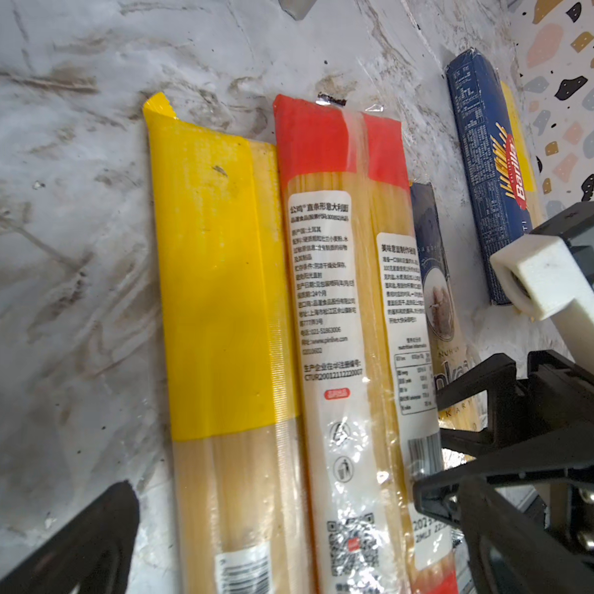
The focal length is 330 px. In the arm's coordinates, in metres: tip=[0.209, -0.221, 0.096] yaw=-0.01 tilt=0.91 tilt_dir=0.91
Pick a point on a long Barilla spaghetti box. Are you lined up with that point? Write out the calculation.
Long Barilla spaghetti box: pixel (489, 147)
Spot straight below the gripper: (203, 466)
Gap right in the picture ≈ 0.303 m
Gap up in the picture ≈ 0.273 m
Picture right, in the arm's axes = (cos(yaw), sin(yaw)) = (cos(-0.01), sin(-0.01)) = (1.000, -0.010)
Picture up, in the arm's axes = (-sin(yaw), cos(yaw)) = (0.010, 1.000)
Move = gap right × picture right + gap up × picture up = 0.303 × (1.000, -0.010) + 0.273 × (0.010, 1.000) = (0.306, 0.270) m
New position = tip + move = (0.209, -0.221) + (0.306, 0.270) = (0.515, 0.049) m
Distance to move = √(0.306² + 0.270²) = 0.408 m
Lined up (within 0.02 m)? 0.408 ≥ 0.02, so no
